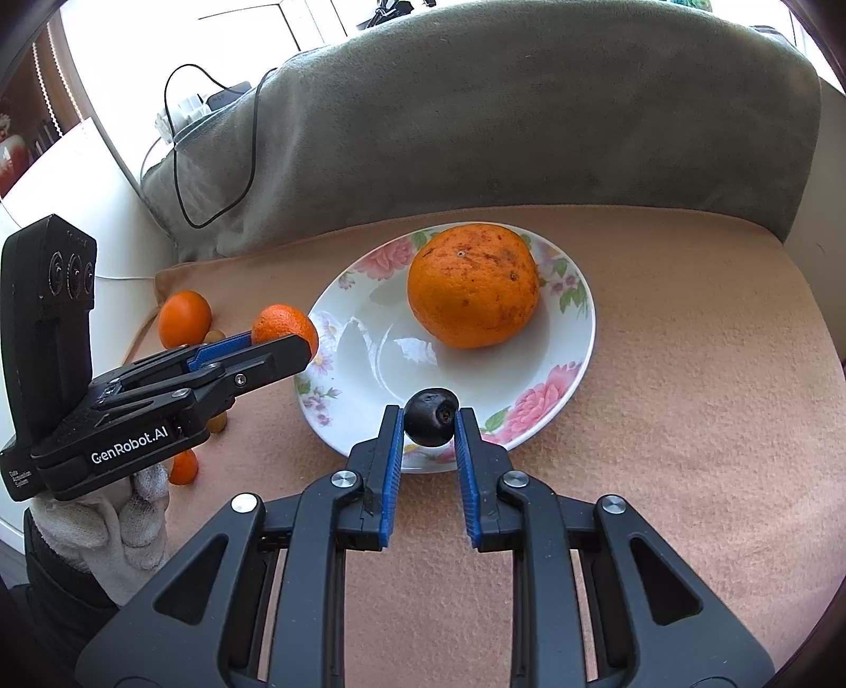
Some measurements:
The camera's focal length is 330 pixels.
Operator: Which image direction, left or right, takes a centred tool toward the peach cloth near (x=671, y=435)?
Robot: right
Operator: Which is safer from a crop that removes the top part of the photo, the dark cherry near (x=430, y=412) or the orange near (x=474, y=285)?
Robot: the dark cherry
